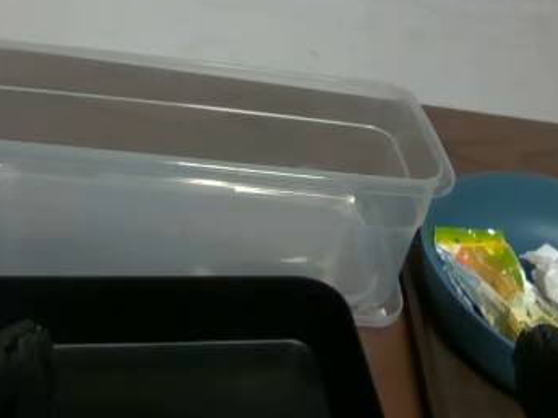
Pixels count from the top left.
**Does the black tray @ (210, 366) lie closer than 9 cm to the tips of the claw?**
No

